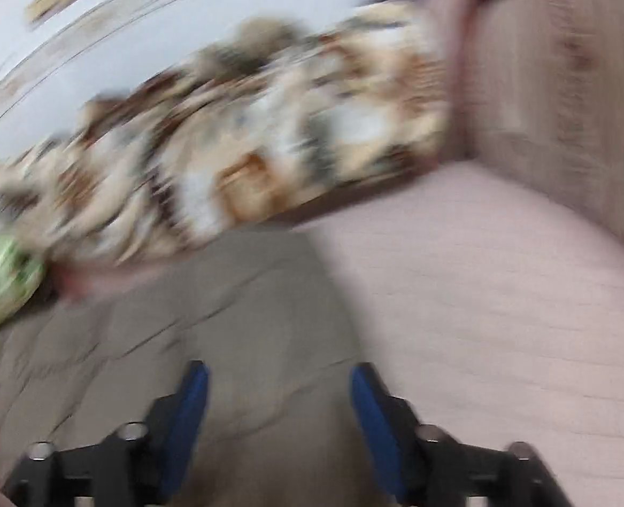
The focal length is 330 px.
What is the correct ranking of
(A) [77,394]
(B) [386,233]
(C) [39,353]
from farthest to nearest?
1. (B) [386,233]
2. (C) [39,353]
3. (A) [77,394]

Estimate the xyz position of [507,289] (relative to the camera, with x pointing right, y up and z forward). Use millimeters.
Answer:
(202, -32, 293)

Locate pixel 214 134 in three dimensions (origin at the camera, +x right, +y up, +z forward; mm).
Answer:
(-153, 194, 490)

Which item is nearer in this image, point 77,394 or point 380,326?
point 77,394

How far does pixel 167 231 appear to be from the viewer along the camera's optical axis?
502 mm

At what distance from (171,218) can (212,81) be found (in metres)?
0.280

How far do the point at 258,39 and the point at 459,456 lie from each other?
0.687m

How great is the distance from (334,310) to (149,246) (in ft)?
1.347

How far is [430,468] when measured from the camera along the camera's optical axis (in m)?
0.062

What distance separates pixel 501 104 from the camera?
43.3 centimetres

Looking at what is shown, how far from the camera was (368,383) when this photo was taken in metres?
0.103

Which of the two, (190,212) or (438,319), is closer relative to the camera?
(438,319)

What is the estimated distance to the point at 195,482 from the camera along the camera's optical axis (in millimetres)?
133

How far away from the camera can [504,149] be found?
0.463m

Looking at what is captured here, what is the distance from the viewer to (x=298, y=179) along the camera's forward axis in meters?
0.465

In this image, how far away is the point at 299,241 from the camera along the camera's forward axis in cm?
27.4

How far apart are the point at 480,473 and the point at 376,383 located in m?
0.048

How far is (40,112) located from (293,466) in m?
0.942

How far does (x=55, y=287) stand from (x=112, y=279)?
0.664 ft

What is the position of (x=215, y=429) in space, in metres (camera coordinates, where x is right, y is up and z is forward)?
(-0.052, -0.097, 0.158)

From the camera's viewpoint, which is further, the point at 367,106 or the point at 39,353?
the point at 367,106

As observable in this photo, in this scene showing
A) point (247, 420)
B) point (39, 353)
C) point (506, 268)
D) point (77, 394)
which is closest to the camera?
point (247, 420)

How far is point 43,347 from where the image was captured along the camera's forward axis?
23.2cm
